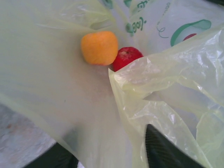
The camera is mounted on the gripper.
[INFO] the bag @ (52, 70) left/right of gripper: Left
[INFO] left/right shift for the red fruit @ (127, 57): 0.028 meters right
[INFO] the bag @ (52, 70) depth from viewpoint: 0.218 meters
[INFO] camera depth of the red fruit @ (127, 57): 0.263 meters
